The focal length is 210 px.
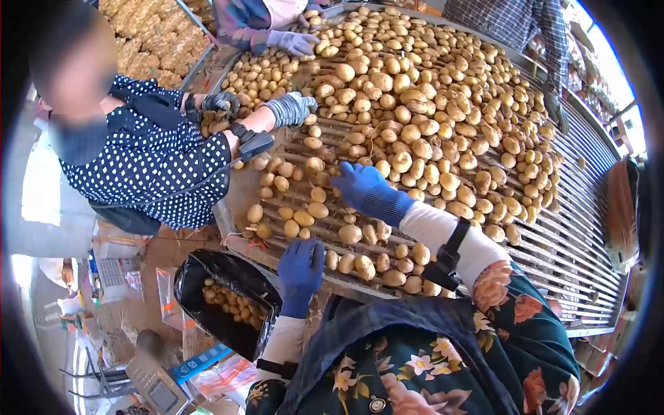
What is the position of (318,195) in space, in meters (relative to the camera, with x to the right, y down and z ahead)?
(-0.022, -0.039, 0.475)

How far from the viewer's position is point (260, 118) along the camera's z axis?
382mm

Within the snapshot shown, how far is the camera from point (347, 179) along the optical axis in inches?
15.55

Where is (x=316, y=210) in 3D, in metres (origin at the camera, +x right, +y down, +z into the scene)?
(-0.028, -0.005, 0.474)

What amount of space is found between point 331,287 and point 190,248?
60.38 inches

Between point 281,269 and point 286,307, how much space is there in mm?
81

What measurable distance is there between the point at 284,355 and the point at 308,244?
0.721 ft

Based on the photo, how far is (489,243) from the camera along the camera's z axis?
234 mm

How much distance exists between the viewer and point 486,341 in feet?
0.445

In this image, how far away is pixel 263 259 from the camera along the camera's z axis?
1.468ft

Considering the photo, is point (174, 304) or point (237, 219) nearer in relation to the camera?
point (237, 219)

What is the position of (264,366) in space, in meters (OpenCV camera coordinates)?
(-0.120, 0.286, 0.307)

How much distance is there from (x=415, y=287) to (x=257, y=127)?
457 millimetres

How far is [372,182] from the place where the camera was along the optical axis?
0.373 m

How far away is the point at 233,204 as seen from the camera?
21.63 inches

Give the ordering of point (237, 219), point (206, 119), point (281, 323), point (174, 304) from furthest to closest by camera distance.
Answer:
point (174, 304)
point (206, 119)
point (237, 219)
point (281, 323)

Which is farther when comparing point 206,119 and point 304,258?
point 206,119

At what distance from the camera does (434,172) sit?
409 mm

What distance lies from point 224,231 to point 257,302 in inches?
10.45

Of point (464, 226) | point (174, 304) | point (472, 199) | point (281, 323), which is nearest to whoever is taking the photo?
point (464, 226)

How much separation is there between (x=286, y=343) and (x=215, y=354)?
638 millimetres

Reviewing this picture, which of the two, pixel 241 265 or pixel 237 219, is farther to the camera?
pixel 241 265

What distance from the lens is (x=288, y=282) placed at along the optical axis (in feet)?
1.326
